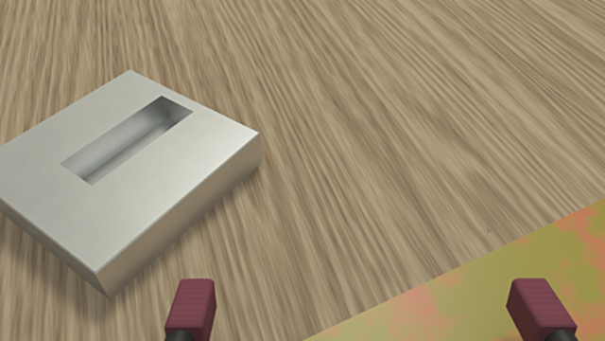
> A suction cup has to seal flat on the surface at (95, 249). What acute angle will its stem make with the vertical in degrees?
0°
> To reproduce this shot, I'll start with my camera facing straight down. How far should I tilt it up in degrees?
44°
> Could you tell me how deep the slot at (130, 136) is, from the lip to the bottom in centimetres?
1.3 centimetres
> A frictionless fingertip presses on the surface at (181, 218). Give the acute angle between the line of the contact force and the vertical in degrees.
90°
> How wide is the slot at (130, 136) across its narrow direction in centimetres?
2.0 centimetres
